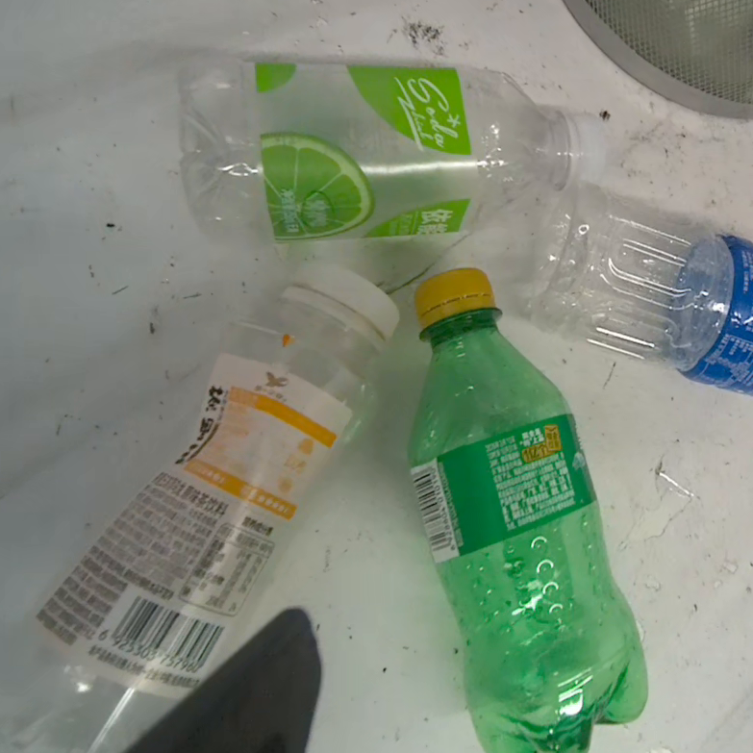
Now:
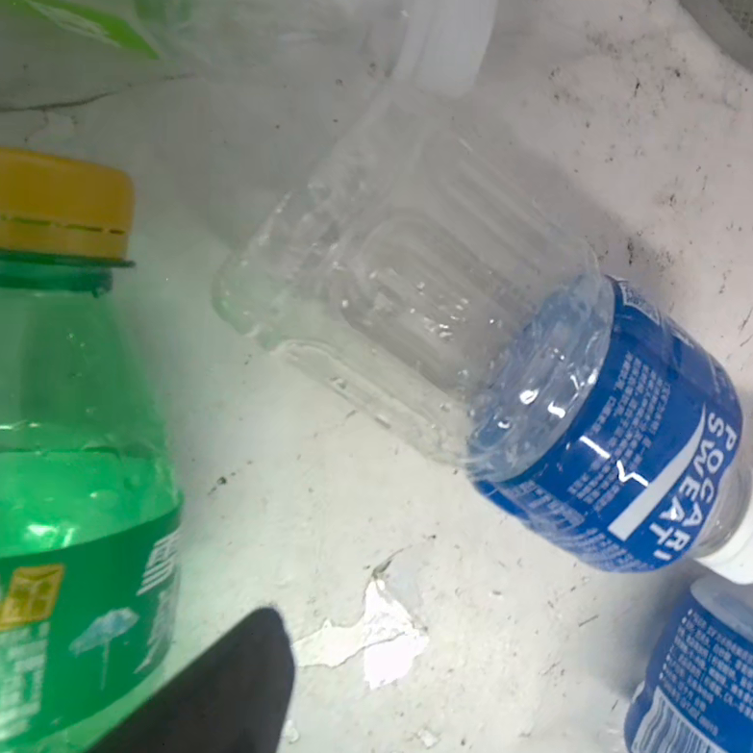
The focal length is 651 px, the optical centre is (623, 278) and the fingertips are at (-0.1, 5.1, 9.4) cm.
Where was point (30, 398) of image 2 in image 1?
[499, 368]
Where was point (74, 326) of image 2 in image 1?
[494, 339]
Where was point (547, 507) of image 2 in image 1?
[739, 349]
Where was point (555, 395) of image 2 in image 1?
[715, 290]
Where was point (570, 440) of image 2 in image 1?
[734, 307]
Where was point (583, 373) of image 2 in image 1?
[724, 273]
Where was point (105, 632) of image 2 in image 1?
[578, 462]
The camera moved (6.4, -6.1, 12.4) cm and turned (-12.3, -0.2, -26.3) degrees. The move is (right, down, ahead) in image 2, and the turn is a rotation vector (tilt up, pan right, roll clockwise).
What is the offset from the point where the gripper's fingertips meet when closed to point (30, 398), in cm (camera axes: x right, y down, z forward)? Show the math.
In image 1: (499, 368)
Lens distortion: small
Without the rotation = (499, 368) rotated by (12.3, 0.2, 26.3) degrees = (506, 169)
Parallax in x = 506 - 30 = 476 px
Pixels from centre = 506 - 623 = -117 px
Depth = (focal length × move right - pixels from centre × move ahead) / parallax = (651 × 6.4 - (-117) × 12.4) / 476 = (4166.4 - (-1450.8)) / 476 = 5617.2 / 476 = 11.8 cm
Right of the camera ≈ -10.8 cm
Down from the camera ≈ 2.0 cm
From the fingertips = (right, down, depth) - fingertips = (-10.8, 2.0, 11.8) - (-0.1, 5.1, 9.4) = (-10.7, -3.1, 2.4) cm
Between the fingers? no
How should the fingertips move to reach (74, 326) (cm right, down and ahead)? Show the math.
In image 1: (494, 339)
Lens distortion: small
Without the rotation = (494, 339) rotated by (12.3, 0.2, 26.3) degrees = (513, 140)
Parallax in x = 513 - 74 = 439 px
Pixels from centre = 513 - 623 = -110 px
Depth = (focal length × move right - pixels from centre × move ahead) / parallax = (651 × 6.4 - (-110) × 12.4) / 439 = (4166.4 - (-1364)) / 439 = 5530.4 / 439 = 12.6 cm
Right of the camera = (x - centre x) × depth / focal length = (74 - 623) × 12.6 / 651 = -10.6 cm
Down from the camera = (y - centre y) × depth / focal length = (326 - 278) × 12.6 / 651 = 0.9 cm
From the fingertips = (right, down, depth) - fingertips = (-10.6, 0.9, 12.6) - (-0.1, 5.1, 9.4) = (-10.5, -4.2, 3.2) cm
Between the fingers? no
